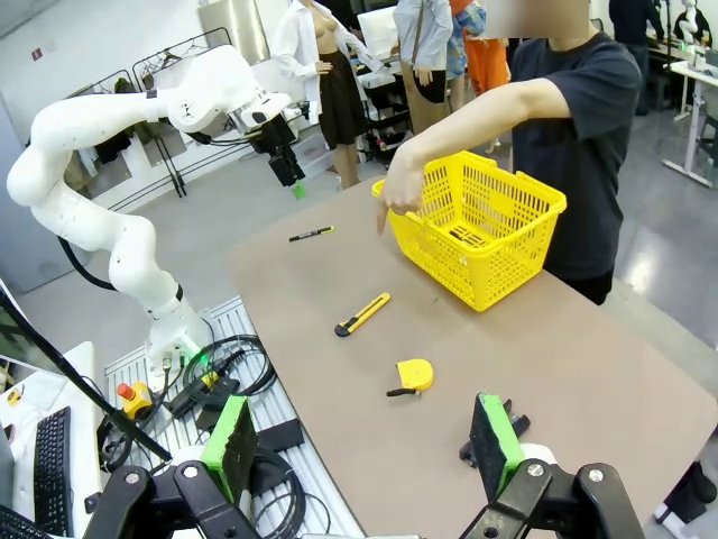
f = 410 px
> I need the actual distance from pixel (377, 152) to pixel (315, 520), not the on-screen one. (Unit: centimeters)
332.1
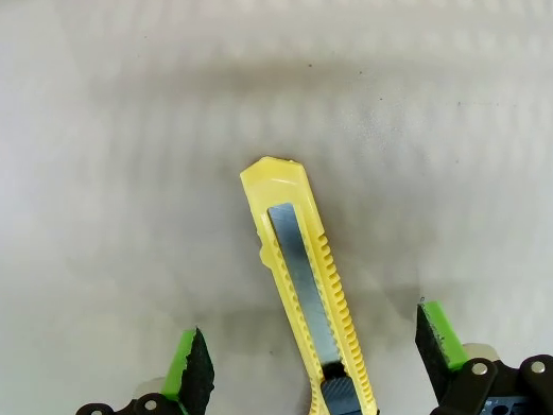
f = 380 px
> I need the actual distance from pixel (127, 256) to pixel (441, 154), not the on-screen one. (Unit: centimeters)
14.2
